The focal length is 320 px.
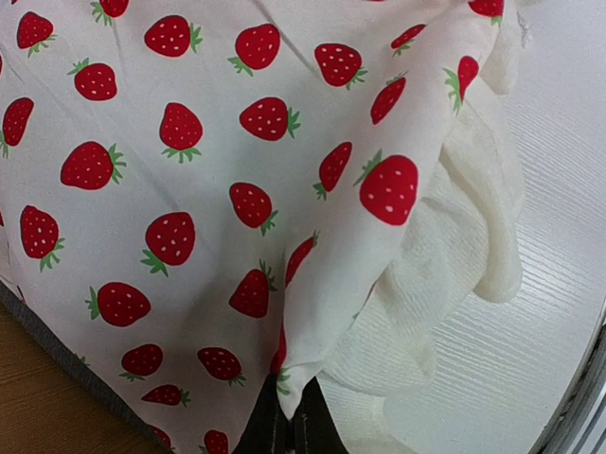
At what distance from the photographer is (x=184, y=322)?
185 millimetres

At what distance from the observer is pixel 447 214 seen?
222 millimetres

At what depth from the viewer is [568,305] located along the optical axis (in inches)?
7.74

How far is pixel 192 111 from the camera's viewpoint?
211 mm

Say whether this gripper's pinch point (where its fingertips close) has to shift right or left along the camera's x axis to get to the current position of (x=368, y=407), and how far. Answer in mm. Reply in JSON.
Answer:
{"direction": "right", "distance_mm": 58}

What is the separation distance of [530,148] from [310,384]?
0.845 feet

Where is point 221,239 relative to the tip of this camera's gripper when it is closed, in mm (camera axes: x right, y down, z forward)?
(-45, -41, 106)

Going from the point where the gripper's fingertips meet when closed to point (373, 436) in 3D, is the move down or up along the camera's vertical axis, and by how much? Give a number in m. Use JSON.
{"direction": "down", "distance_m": 0.118}

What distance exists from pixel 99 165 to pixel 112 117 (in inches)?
1.42

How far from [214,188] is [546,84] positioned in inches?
11.94

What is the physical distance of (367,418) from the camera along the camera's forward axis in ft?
0.71

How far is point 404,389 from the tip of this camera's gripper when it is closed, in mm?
167

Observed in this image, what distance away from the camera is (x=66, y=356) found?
0.20m

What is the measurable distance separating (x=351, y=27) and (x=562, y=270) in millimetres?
261

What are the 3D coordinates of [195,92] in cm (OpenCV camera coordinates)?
(-7.1, -9.3, 21.3)

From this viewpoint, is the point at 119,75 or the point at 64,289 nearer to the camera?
the point at 64,289

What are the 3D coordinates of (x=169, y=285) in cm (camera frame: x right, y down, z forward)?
(-7.7, 4.0, 18.9)

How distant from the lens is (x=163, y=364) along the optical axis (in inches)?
7.04

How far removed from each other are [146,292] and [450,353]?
0.724 ft

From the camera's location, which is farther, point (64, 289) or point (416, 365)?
point (416, 365)

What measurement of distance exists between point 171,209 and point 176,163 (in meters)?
0.03

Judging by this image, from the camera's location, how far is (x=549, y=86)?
0.706 ft

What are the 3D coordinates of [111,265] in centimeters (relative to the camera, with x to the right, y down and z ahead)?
(-11.5, 2.8, 18.1)

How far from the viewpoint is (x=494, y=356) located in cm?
20.6
